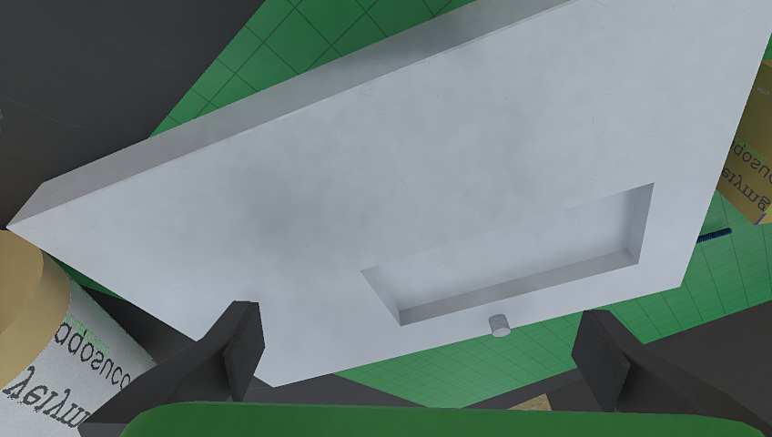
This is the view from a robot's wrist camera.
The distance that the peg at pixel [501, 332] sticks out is 0.7 cm.
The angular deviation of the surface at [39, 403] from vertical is 38°.
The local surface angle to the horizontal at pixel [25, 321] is 82°.
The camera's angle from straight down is 46°.
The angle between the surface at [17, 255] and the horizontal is 90°.
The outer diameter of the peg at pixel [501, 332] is 0.8 cm.
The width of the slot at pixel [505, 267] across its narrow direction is 4.6 cm.
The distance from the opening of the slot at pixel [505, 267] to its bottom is 0.8 cm.
